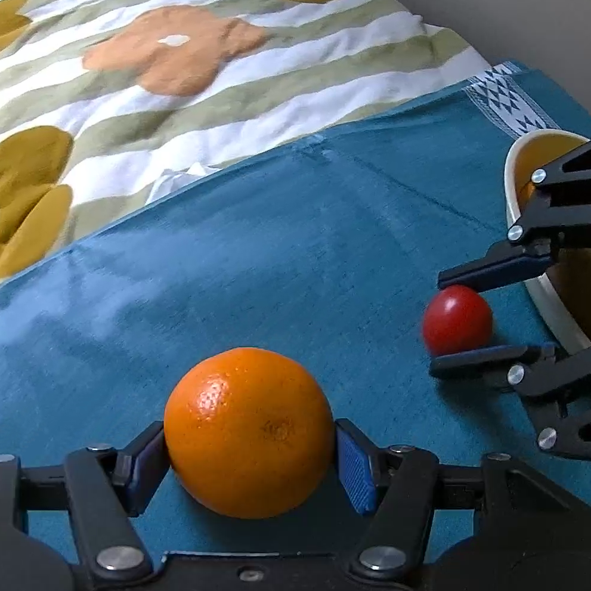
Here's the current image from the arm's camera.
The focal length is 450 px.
Looking at the picture, would you say the blue cloth seen at x=311, y=250 is left or right of the bowl seen at x=542, y=145?
A: left
B: right
Answer:
A
The bowl seen at x=542, y=145 stays where it is. Does the large orange seen at x=247, y=423 need to move up or down in the image to get there?
A: up
B: down
Answer:
A
With the large orange seen at x=247, y=423 as the goal, is the required motion of the bowl seen at x=542, y=145 to the left or to the right in the image?
A: right
B: left
Answer:
B
Using the bowl seen at x=542, y=145 as the baseline, is the large orange seen at x=247, y=423 farther from the camera or closer to it?
A: closer
B: farther
Answer:
A
To bring the large orange seen at x=247, y=423 over to the blue cloth seen at x=311, y=250, does the robot need to move it down or up in the image?
A: down
B: up
Answer:
B
